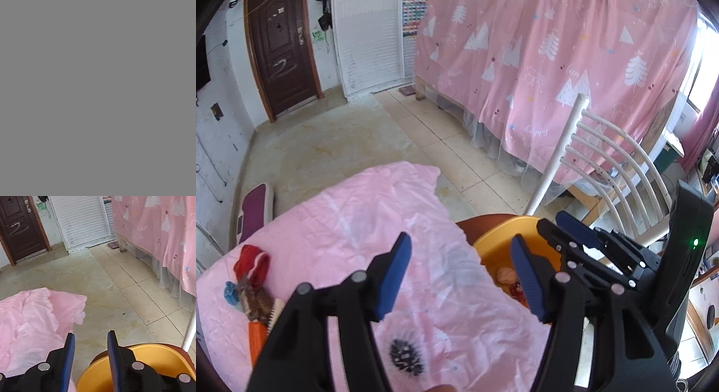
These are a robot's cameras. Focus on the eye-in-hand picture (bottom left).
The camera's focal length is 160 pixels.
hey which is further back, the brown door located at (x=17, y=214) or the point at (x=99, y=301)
The brown door located at (x=17, y=214)
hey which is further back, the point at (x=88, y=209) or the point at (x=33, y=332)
The point at (x=88, y=209)
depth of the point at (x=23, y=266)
2.59m
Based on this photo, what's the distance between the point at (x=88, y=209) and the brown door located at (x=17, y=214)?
1.36m
